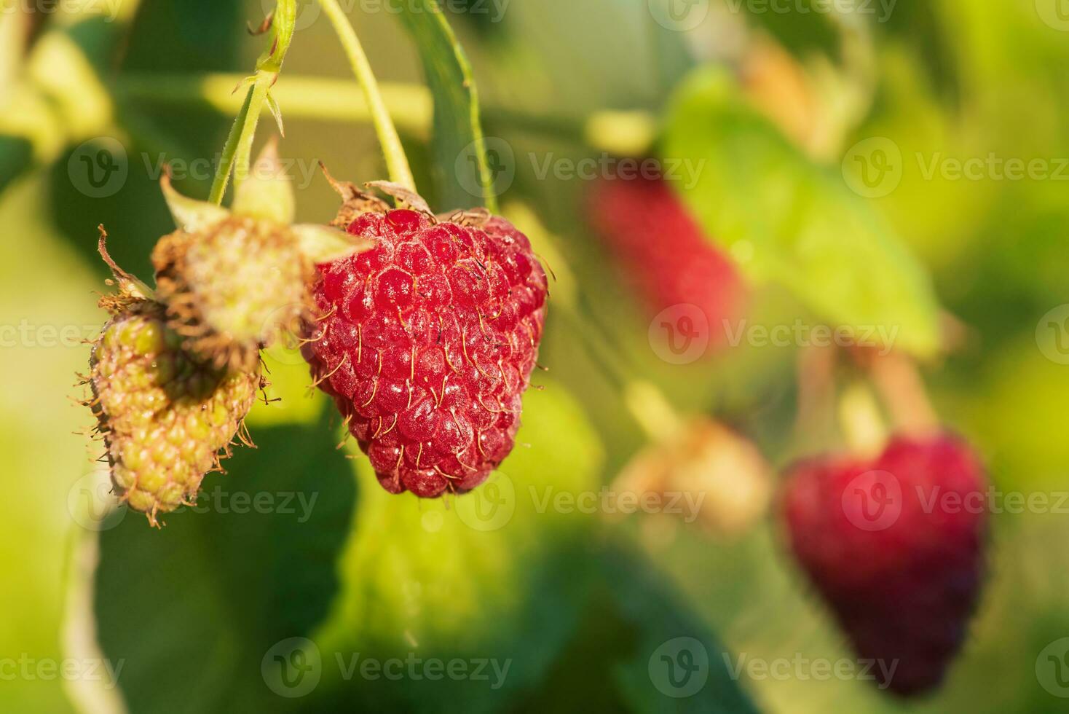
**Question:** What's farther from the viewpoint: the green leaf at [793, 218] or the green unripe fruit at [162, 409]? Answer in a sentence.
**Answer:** That's the green leaf.

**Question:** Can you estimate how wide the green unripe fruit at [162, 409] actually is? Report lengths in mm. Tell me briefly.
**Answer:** Probably around 12 millimetres.

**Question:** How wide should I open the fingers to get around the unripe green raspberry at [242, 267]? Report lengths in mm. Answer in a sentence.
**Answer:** It's about 14 millimetres across.

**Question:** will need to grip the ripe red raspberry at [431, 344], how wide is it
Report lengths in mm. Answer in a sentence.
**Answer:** It's about 18 millimetres across.

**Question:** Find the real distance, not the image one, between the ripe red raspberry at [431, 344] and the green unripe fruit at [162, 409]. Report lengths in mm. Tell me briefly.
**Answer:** Close to 23 millimetres.

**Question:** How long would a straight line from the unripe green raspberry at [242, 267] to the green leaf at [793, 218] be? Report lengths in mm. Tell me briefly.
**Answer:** About 81 millimetres apart.

